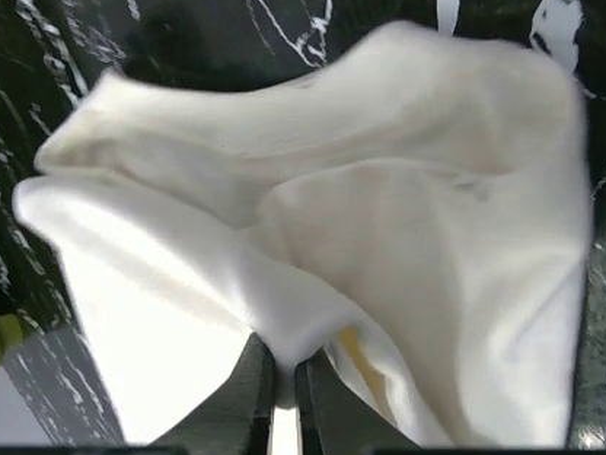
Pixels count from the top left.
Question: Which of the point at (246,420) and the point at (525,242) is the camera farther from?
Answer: The point at (525,242)

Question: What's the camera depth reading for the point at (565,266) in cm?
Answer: Approx. 15.3 centimetres

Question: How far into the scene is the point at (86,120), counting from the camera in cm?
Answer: Approx. 24.5 centimetres

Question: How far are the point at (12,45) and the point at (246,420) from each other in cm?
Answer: Approx. 28.9 centimetres

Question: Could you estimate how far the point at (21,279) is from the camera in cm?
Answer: Approx. 49.2 centimetres

